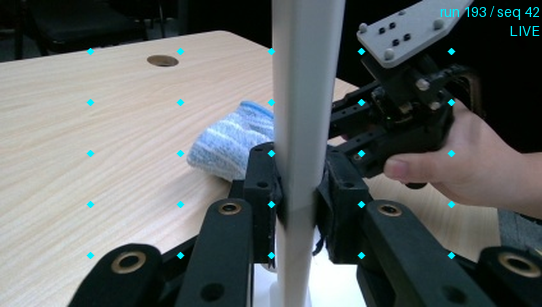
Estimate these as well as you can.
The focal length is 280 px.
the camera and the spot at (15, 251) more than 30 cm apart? No.
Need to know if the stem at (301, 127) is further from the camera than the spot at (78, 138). No.
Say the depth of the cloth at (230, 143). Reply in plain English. It's roughly 21.3 cm from the lens.
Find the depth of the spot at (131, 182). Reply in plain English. Depth: 24.6 cm.
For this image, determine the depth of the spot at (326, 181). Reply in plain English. It's roughly 8.8 cm from the lens.
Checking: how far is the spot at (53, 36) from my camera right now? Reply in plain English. Maybe 87.9 cm.
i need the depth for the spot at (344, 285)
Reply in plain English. Its depth is about 20.9 cm.
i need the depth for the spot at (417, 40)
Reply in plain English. Depth: 16.5 cm.
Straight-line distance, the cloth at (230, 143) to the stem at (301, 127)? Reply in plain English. 14.5 cm or so.
